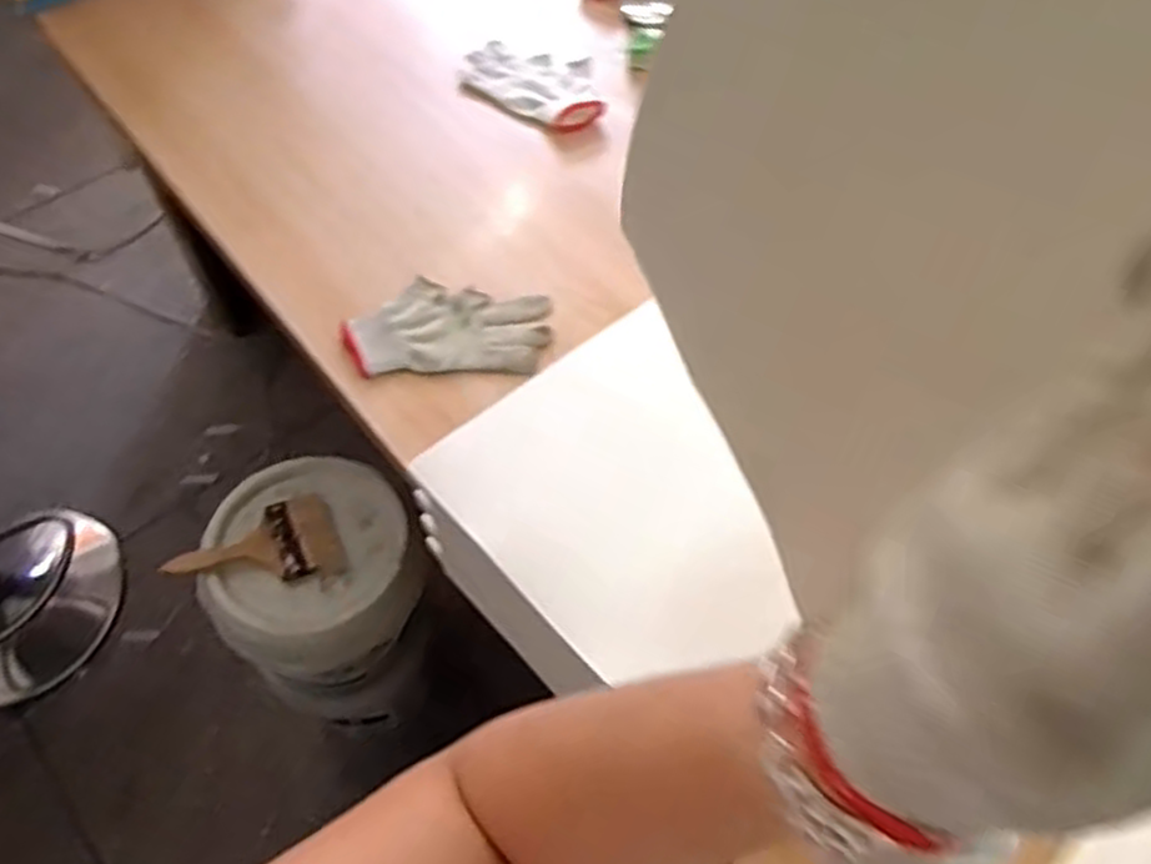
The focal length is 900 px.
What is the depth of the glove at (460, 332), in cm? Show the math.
Edge pixels: (341, 331), (552, 328)
Real size ≈ 20.4 cm
Size in pixels = √((552 − 341)² + (331 − 328)²) = 211 px
Distance from the camera = focal length × real size ÷ size in pixels = 900 × 20.4 ÷ 211 = 87.0 cm
